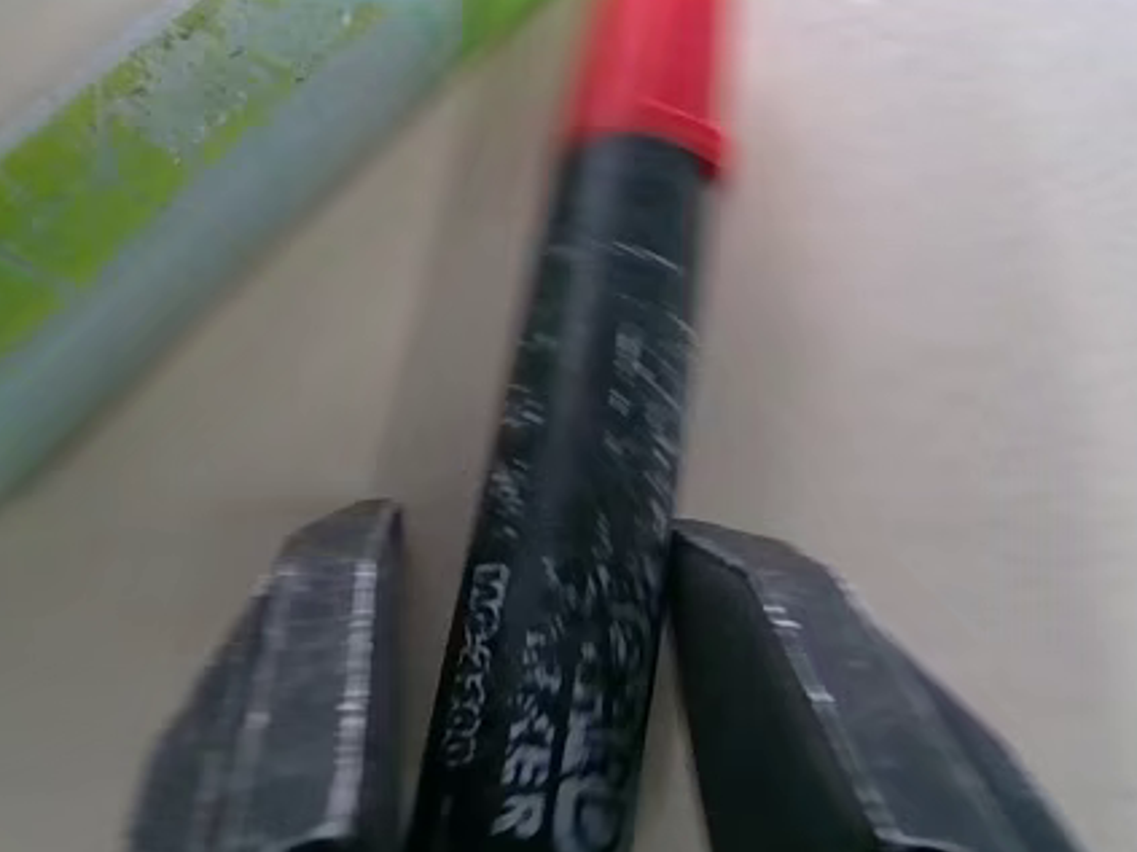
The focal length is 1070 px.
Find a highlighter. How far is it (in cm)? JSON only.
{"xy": [6, 305], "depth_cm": 9.6}
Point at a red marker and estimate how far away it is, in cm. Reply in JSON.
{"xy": [525, 810], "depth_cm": 8.0}
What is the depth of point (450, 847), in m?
0.079
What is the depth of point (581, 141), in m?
0.105
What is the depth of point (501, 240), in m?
0.119
